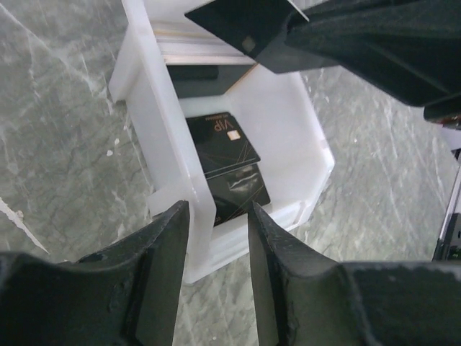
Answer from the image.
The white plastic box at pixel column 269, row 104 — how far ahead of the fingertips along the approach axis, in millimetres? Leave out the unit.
117
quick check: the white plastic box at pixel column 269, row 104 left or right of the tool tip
right
